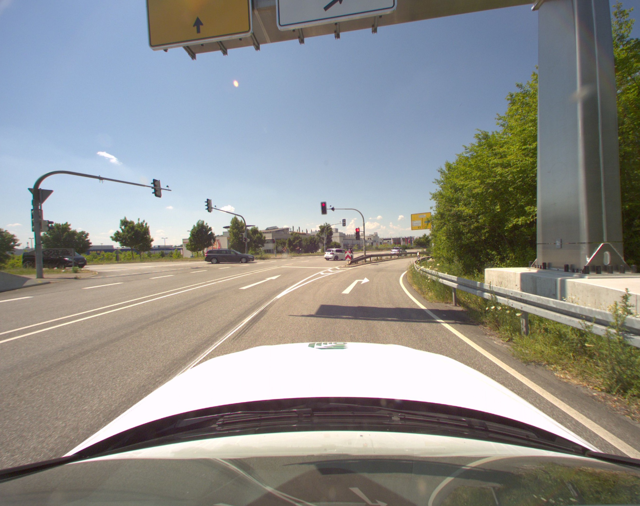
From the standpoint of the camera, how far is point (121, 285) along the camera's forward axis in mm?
9654

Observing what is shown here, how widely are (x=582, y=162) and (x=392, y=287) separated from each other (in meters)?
6.26

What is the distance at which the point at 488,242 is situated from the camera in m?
12.5

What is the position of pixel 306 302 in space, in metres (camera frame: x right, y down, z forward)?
(-0.51, 1.44, 6.84)

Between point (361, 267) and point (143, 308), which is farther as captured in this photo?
point (361, 267)

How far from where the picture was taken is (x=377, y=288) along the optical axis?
9376 mm

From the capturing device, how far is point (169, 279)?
11.6 meters

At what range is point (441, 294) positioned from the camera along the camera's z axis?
7.22 metres

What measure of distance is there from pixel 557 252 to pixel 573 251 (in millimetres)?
434

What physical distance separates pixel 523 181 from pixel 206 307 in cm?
1037

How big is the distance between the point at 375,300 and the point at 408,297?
1.22m

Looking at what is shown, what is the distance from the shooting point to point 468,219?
11105mm

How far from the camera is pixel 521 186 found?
8.32 meters

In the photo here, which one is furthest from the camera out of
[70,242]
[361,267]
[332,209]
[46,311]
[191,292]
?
[70,242]

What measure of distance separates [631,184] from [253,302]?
12576 mm

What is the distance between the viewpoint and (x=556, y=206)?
218 inches

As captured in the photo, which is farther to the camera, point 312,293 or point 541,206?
point 312,293

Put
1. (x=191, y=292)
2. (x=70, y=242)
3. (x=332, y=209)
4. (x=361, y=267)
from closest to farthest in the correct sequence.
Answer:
(x=191, y=292)
(x=361, y=267)
(x=332, y=209)
(x=70, y=242)

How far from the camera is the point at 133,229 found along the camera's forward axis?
4583cm

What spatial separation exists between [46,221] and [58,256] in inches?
230

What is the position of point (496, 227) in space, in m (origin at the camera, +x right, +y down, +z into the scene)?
(7.53, -1.05, 10.48)

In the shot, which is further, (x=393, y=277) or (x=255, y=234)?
(x=255, y=234)

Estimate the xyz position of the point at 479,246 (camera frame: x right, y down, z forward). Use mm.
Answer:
(7303, -235, 11266)
